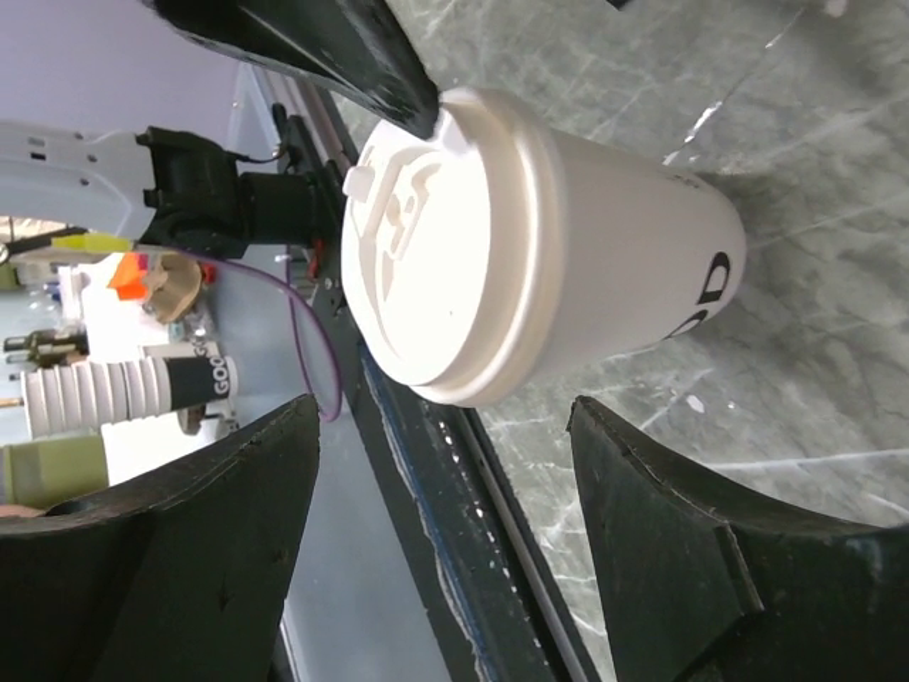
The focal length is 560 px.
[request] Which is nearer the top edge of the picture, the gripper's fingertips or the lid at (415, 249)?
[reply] the lid at (415, 249)
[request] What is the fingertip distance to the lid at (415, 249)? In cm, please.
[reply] 4.6
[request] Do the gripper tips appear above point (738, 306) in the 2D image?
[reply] no
